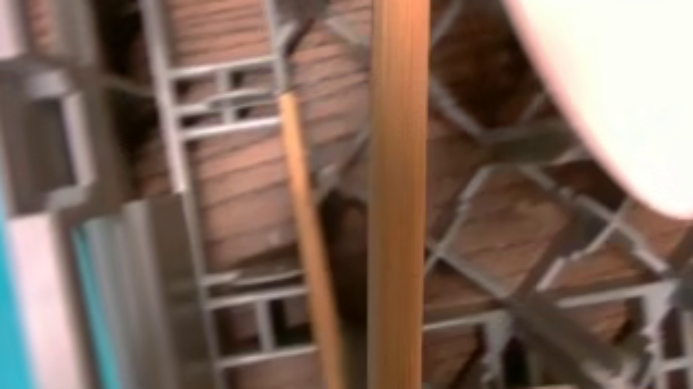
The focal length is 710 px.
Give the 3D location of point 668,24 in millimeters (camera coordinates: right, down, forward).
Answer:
(57, -30, 122)

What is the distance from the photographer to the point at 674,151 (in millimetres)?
132

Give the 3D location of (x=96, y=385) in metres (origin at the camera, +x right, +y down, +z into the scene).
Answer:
(-0.048, 0.037, 0.139)

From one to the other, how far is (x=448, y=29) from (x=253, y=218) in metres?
0.089

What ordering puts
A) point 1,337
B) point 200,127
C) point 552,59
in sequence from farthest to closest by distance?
point 1,337 → point 200,127 → point 552,59

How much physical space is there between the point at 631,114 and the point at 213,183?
143 mm

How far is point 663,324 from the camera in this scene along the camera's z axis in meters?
0.225

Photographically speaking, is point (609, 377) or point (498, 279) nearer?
point (609, 377)

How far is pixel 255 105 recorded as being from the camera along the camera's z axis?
22.7cm

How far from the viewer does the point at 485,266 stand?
236 millimetres

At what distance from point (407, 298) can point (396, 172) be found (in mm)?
15

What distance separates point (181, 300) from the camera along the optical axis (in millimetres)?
195

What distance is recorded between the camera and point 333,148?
0.233 meters

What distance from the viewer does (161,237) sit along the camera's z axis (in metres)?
0.188

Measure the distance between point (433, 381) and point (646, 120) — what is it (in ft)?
0.430

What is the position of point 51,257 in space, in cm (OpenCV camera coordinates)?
(-5.5, 1.2, 13.5)

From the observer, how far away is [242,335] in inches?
9.25

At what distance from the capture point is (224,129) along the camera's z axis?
21.4cm

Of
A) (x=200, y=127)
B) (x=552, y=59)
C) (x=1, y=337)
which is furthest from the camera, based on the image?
(x=1, y=337)

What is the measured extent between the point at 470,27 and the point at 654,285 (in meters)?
0.103

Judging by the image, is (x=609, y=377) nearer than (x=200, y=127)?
Yes

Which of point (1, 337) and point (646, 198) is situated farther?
point (1, 337)

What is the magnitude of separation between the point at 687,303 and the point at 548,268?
0.043 metres
